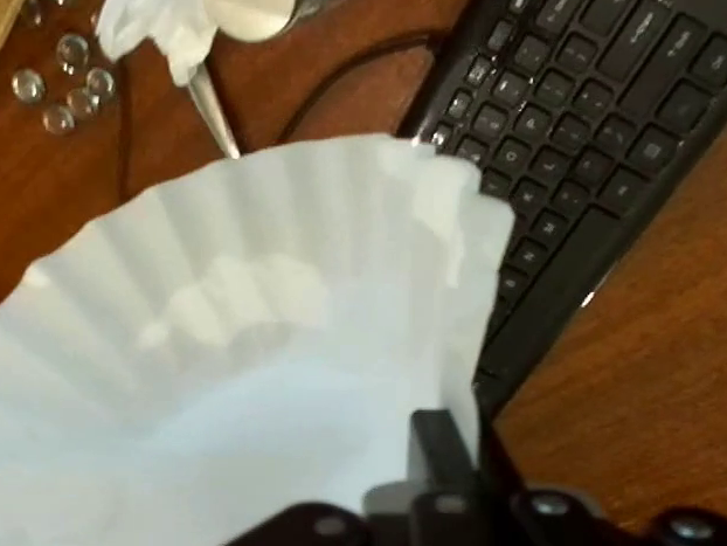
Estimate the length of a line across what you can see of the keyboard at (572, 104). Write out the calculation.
True size ≈ 13.8 cm
Edges: (460, 17), (676, 186)
Apparent size = √((676 - 460)² + (186 - 17)²) = 274 px
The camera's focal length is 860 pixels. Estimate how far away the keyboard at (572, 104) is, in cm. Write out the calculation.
Distance from the camera = focal length × true size / apparent size = 860 × 13.8 / 274 = 43.3 cm
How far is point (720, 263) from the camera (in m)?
0.461
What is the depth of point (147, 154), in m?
0.520
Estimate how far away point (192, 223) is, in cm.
19.5
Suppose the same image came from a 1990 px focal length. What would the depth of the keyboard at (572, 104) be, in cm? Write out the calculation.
Distance from the camera = focal length × true size / apparent size = 1990 × 13.8 / 274 = 100.2 cm
